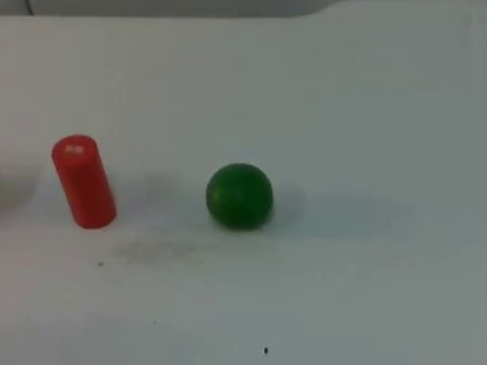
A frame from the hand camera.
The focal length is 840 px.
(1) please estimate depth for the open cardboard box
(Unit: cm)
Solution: No open cardboard box in view
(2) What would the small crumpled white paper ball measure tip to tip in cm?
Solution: Not in frame
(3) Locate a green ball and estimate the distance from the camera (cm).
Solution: 238,195, 54.5 cm
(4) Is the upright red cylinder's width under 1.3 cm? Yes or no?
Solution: No
